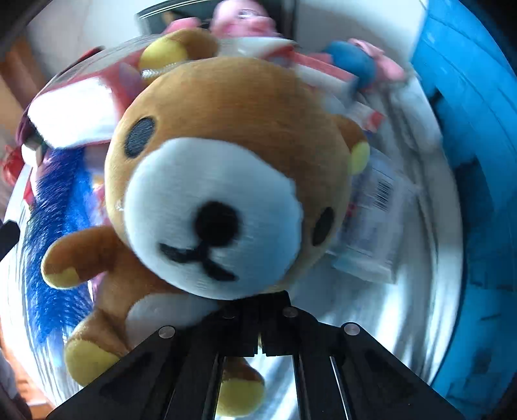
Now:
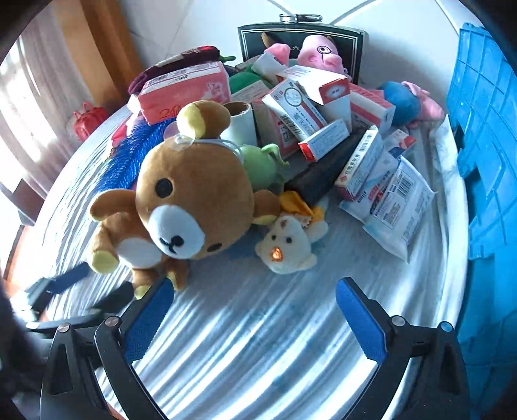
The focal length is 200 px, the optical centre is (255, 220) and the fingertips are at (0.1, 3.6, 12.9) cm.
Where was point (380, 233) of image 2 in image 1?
[356, 263]
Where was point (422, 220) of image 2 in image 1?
[405, 228]
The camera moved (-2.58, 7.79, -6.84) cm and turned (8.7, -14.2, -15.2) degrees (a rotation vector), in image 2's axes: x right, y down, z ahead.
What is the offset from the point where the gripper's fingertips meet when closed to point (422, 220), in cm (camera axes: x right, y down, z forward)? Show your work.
In image 1: (405, 228)
Lens distortion: too large to triangulate
Depth by eye: about 18.8 cm
Right of the camera: about 21.2 cm
Down from the camera: about 0.0 cm
Offset = (right, down, depth) - fingertips = (21.2, 0.0, 18.8) - (0.1, 3.6, 12.9) = (21.1, -3.6, 5.9) cm
Between the fingers? no
